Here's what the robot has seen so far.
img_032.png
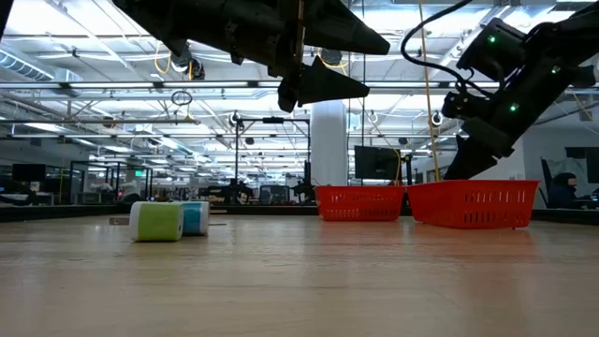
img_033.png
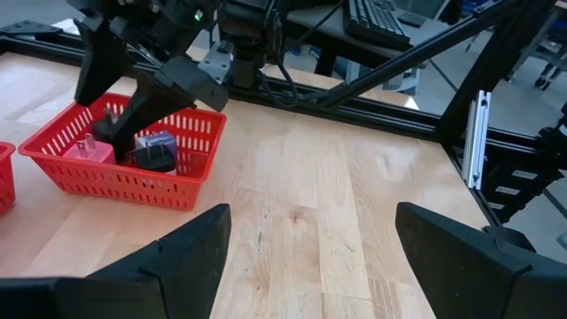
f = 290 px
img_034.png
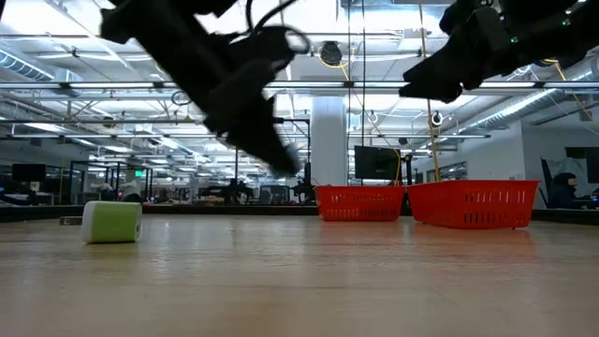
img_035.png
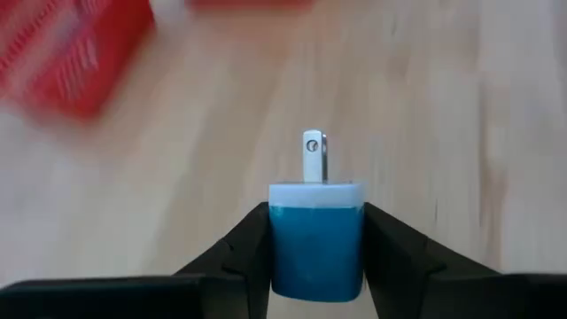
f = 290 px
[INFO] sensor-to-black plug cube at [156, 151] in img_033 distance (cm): 29
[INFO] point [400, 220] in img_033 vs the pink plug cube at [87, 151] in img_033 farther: pink plug cube at [87, 151] in img_033
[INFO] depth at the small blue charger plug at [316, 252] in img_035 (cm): 9
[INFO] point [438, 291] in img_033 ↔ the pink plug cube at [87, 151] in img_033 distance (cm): 29
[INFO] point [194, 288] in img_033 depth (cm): 7
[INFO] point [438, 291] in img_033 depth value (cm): 8
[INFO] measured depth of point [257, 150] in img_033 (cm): 38
